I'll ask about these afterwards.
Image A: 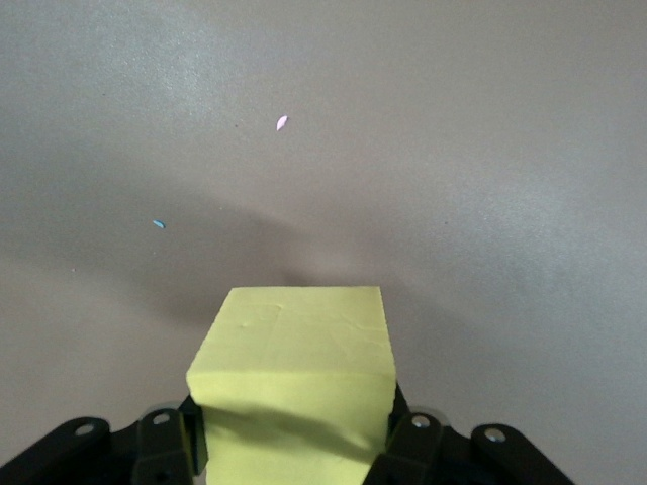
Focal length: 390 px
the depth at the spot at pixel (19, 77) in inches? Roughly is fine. 8 inches
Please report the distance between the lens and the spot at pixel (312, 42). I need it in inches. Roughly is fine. 8 inches
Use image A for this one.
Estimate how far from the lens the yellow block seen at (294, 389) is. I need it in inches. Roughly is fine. 4 inches
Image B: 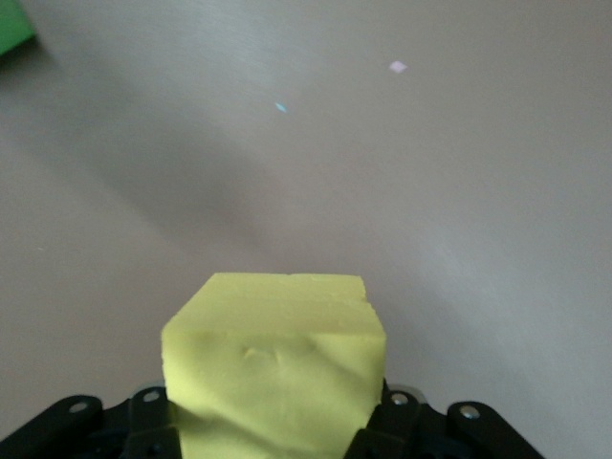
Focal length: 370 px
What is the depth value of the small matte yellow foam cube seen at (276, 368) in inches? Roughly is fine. 4 inches
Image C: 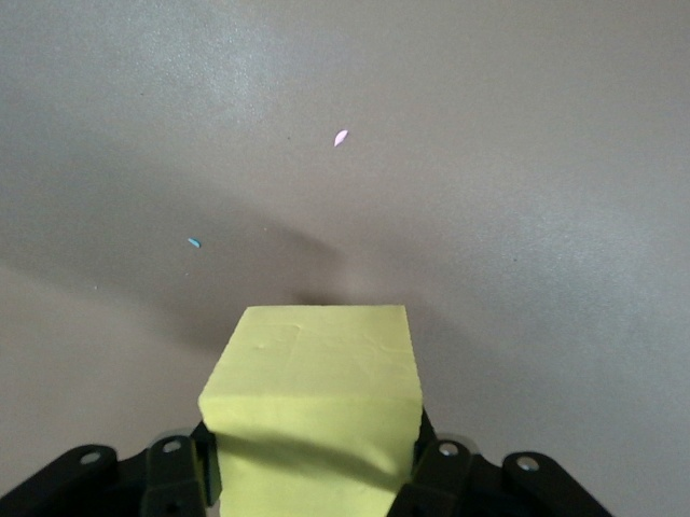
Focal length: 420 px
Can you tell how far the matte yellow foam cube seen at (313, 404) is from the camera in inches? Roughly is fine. 4 inches
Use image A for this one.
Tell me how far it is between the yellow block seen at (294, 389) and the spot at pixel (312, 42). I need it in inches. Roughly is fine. 7 inches
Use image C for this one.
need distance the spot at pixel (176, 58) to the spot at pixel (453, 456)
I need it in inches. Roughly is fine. 8 inches
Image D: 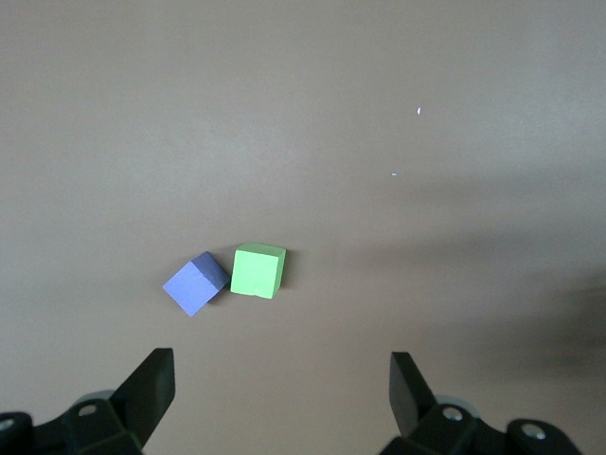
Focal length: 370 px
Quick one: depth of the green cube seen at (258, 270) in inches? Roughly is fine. 20 inches
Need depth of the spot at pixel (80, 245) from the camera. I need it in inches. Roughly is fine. 23 inches
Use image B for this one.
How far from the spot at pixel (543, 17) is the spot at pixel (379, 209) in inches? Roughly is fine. 7 inches
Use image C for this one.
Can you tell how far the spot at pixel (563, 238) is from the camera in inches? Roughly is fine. 9 inches
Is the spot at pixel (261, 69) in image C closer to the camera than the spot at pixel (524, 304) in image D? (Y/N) Y
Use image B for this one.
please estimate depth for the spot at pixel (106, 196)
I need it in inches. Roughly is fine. 12 inches
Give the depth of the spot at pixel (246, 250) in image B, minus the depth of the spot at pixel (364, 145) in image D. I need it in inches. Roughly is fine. -8 inches
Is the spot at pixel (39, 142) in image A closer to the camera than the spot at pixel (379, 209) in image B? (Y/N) Y
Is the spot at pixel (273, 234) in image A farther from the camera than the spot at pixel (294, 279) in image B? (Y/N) Y
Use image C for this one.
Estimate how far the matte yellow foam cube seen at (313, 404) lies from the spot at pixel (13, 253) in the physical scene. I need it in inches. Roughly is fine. 8 inches
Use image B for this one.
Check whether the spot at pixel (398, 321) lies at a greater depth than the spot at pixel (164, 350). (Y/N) Y
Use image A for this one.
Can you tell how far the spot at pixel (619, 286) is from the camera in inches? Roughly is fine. 10 inches
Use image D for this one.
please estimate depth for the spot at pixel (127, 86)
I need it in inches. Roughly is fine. 21 inches
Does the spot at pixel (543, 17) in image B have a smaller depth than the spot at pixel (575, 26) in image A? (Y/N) N
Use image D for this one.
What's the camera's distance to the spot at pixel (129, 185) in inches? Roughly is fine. 22 inches
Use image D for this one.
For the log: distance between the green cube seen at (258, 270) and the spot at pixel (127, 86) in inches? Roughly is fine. 13 inches
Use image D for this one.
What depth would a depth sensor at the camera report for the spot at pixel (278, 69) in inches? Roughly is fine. 20 inches
